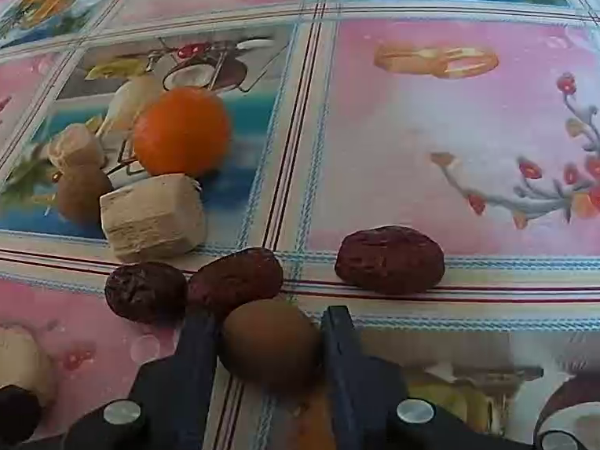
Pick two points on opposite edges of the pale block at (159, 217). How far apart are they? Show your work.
Real size ≈ 3.2 cm
Edges: (102, 231), (203, 208)
Size in pixels = √((203 − 102)² + (231 − 208)²) = 104 px
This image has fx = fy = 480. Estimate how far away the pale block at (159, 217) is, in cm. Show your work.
Distance = focal length × real size / size in pixels = 480 × 3.2 / 104 = 14.8 cm
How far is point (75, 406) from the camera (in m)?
0.13
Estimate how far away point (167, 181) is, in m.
0.15
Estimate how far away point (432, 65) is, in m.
0.19
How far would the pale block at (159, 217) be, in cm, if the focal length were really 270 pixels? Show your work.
Distance = focal length × real size / size in pixels = 270 × 3.2 / 104 = 8.3 cm
